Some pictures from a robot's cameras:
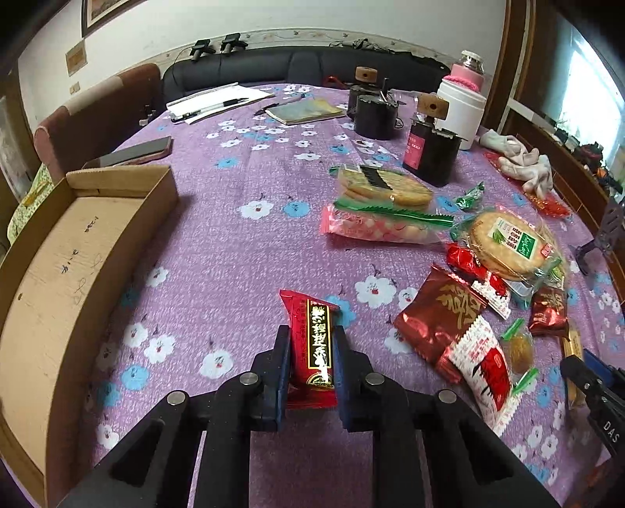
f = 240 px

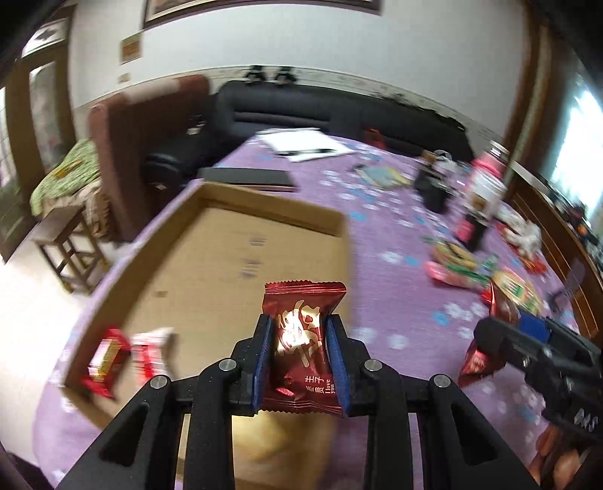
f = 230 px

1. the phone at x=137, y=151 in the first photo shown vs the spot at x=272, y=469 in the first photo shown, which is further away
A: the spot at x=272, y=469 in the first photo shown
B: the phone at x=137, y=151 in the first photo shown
B
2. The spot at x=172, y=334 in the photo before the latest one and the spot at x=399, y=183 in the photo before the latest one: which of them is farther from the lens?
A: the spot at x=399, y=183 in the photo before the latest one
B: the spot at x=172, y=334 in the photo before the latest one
A
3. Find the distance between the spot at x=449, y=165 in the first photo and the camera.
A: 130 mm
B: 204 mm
B
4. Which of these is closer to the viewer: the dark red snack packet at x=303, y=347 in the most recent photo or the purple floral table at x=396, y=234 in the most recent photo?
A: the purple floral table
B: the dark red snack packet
B
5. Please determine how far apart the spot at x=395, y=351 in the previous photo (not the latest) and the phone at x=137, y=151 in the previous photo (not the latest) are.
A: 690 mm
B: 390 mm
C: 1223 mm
B
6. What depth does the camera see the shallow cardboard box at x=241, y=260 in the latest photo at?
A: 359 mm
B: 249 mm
B
